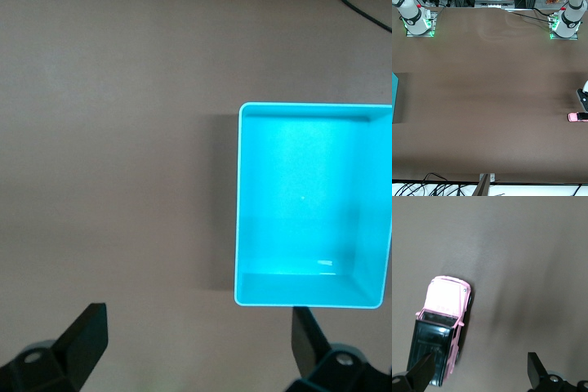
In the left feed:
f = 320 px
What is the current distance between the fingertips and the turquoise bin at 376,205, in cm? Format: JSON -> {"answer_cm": 45.0}
